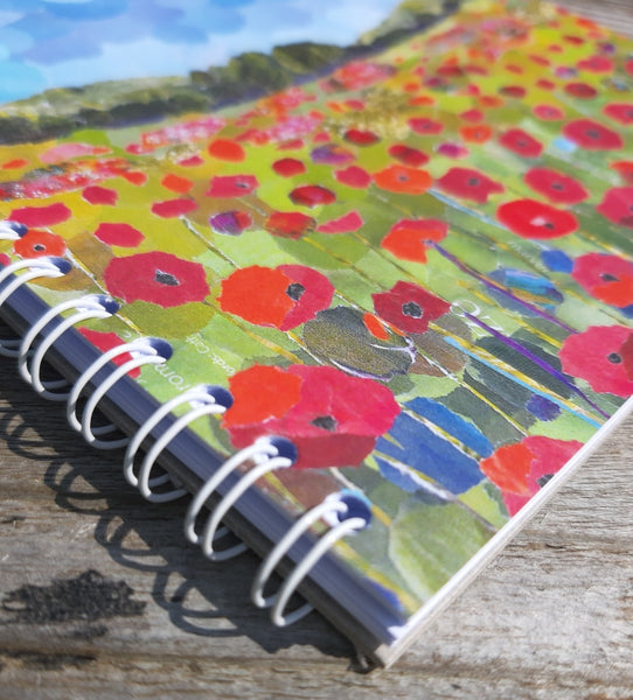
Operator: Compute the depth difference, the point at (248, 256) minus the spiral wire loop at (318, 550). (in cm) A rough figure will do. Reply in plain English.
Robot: 3 centimetres more distance.
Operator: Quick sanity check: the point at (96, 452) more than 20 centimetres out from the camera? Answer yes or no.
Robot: No.
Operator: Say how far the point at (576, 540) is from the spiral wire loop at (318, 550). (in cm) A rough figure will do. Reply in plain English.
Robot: It's about 3 centimetres.
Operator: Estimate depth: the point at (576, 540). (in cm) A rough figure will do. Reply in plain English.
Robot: That's 12 centimetres.
